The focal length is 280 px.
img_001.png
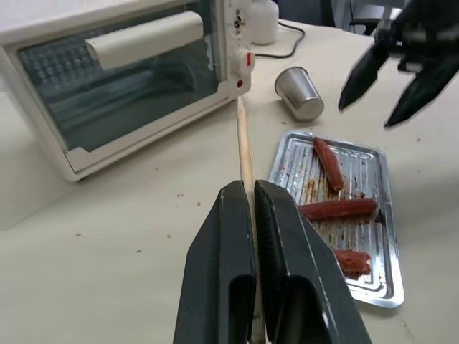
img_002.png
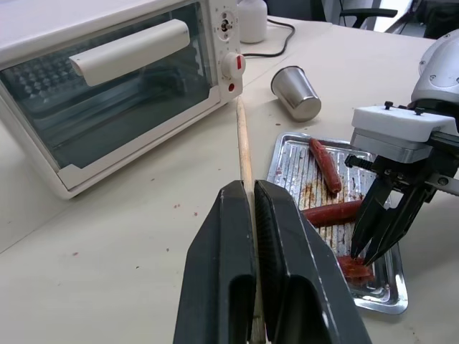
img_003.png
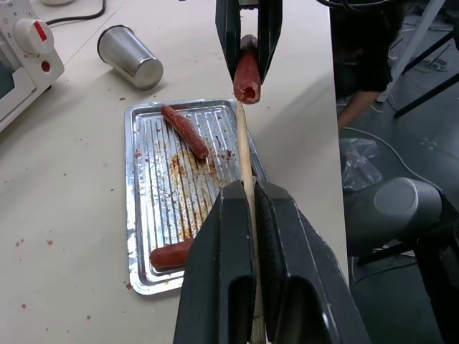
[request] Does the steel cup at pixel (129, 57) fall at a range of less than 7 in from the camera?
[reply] no
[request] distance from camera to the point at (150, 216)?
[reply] 10.1 in
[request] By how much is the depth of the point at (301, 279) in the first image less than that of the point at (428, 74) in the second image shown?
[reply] 6.1 in
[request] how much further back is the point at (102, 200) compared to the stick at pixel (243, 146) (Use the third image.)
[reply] 6.1 in
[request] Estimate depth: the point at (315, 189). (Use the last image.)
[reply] 11.3 in
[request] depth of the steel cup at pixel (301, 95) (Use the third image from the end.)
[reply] 16.7 in
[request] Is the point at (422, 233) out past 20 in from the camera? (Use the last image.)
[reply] no
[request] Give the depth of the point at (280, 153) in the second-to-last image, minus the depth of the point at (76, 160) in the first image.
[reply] 2.3 in
